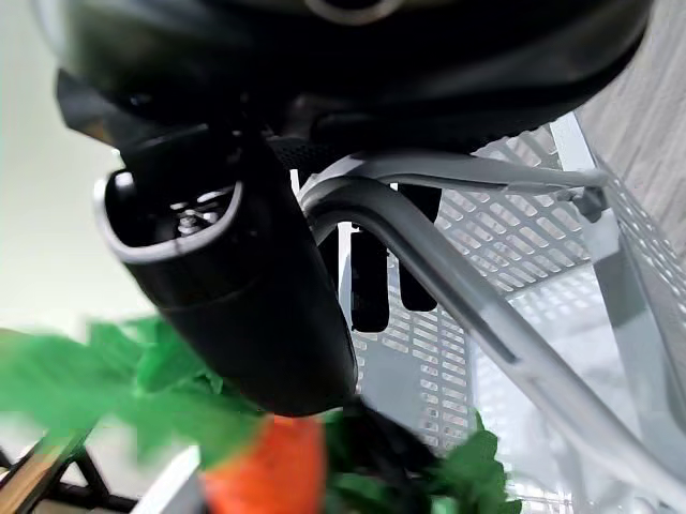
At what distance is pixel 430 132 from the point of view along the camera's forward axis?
0.202ft

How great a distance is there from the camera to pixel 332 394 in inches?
3.24

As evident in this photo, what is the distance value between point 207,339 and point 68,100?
1.77 inches

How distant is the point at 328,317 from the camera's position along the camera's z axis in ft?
0.23

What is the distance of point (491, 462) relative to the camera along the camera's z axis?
15.9 cm

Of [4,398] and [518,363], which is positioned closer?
[518,363]

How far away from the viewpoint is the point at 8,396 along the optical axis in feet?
0.33

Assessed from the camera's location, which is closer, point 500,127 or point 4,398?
point 500,127

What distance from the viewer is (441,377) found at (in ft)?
1.11

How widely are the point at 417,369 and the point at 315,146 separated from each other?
0.32 m

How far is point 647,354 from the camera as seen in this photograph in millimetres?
133

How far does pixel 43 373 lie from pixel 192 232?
0.328 feet

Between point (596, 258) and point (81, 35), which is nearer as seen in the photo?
point (81, 35)

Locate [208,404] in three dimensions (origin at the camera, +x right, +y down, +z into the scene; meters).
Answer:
(-0.041, 0.043, 0.100)

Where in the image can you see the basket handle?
[429, 252]

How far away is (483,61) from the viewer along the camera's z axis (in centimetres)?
4.8

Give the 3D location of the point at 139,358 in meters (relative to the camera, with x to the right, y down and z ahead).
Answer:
(-0.061, 0.027, 0.097)
